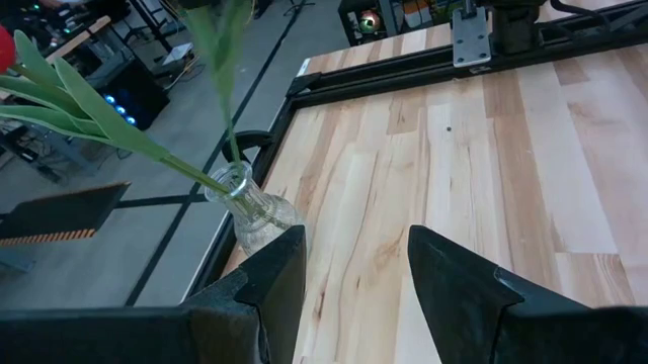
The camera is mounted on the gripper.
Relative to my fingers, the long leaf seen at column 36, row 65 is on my left.
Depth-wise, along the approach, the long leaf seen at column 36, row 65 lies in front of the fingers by 11.8 cm.
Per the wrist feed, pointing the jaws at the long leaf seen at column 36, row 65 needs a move up.
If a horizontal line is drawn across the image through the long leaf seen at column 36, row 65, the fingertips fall below it.
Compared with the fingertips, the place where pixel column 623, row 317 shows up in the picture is lower.
